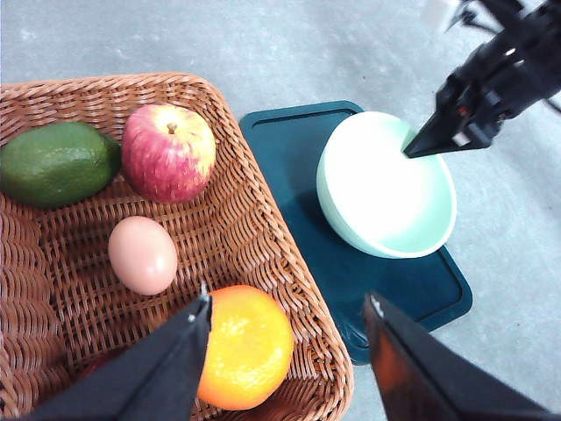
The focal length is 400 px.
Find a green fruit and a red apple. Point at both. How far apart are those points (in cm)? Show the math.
Green fruit: at (57, 164), depth ≈ 27.4 cm
Red apple: at (168, 140), depth ≈ 29.0 cm
Offset across the image ≈ 7.3 cm
Depth offset = 29.0 − 27.4 = 1.6 cm
Straight-line distance = √(offset across the image² + depth offset²) = √(7.3² + 1.6²) = 7.5 cm
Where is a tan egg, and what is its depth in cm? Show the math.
Pixel: (143, 253)
Opposite edges: (142, 217), (142, 294)
Span in pixels = 294 − 217 = 77 px
Physical span ≈ 5.6 cm
Depth = focal length × physical span / span in pixels = 400 × 5.6 / 77 = 29.1 cm
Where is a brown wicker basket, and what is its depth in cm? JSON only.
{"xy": [67, 311], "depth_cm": 27.9}
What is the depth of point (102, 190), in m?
0.33
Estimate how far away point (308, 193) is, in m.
0.41
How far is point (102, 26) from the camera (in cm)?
42.6
